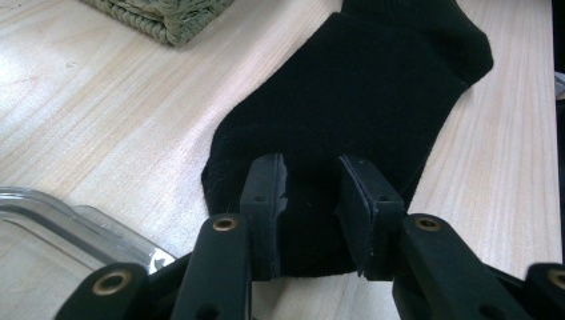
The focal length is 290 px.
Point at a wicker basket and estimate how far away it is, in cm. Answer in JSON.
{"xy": [171, 19], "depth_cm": 12.6}
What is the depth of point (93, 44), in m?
0.133
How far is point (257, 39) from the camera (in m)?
0.155
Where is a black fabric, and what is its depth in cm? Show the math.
Position in the image: (357, 99)
Endpoints: (281, 67), (418, 178)
Span in the image = √((418 - 281)² + (178 - 67)²) = 176 px
Physical span ≈ 7.6 cm
Depth = focal length × physical span / span in the image = 290 × 7.6 / 176 = 12.5 cm
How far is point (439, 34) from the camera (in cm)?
17.1
